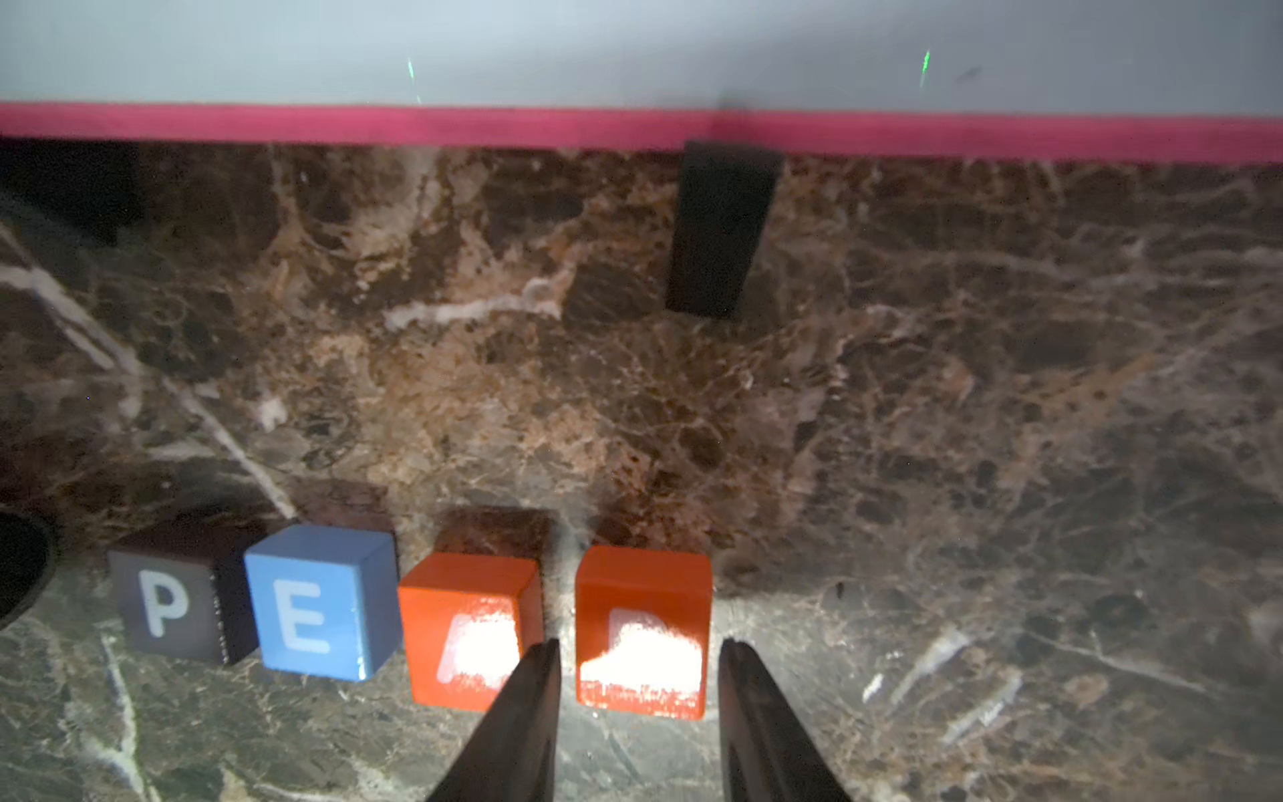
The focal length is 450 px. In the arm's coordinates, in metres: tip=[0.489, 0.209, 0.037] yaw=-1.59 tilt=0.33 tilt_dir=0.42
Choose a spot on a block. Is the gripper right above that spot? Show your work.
Block: pixel (323, 572)
Going straight down, the gripper lands at: (638, 667)
Error right in the image ~ -0.076 m
Error up in the image ~ 0.013 m
Image right, in the arm's axes = (cos(yaw), sin(yaw)) = (cos(-1.59), sin(-1.59)) = (-0.019, -1.000)
Image up, in the arm's axes = (-sin(yaw), cos(yaw)) = (1.000, -0.019)
Move = error right * image right + error up * image up = -0.076 * (-0.019, -1.000) + 0.013 * (1.000, -0.019) = (0.014, 0.076) m
New position = tip + move = (0.489, 0.209) + (0.014, 0.076) = (0.503, 0.285) m
Length of the move = sqrt(0.014**2 + 0.076**2) = 0.077 m
Lined up (within 0.02 m)? 0.077 >= 0.02, so no
